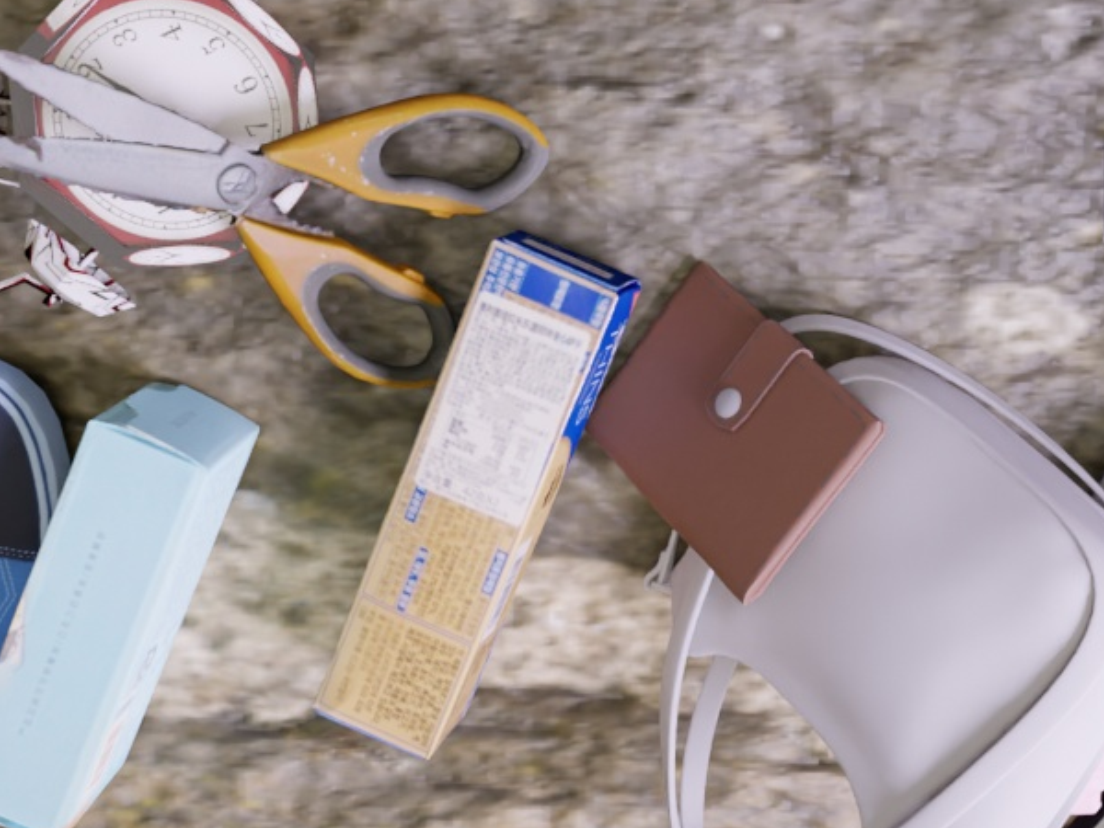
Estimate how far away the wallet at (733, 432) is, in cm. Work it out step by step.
Edges: (630, 353), (824, 510)
Actual size ≈ 9.7 cm
Size in the image = √((824 − 630)² + (510 − 353)²) = 250 px
Focal length ≈ 1690 px
Distance from the camera = focal length × actual size ÷ size in the image = 1690 × 9.7 ÷ 250 = 65.6 cm
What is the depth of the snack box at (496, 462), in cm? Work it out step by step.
Edges: (573, 252), (377, 740)
Actual size ≈ 21.1 cm
Size in the image = √((573 − 377)² + (740 − 252)²) = 526 px
Distance from the camera = focal length × actual size ÷ size in the image = 1690 × 21.1 ÷ 526 = 67.8 cm
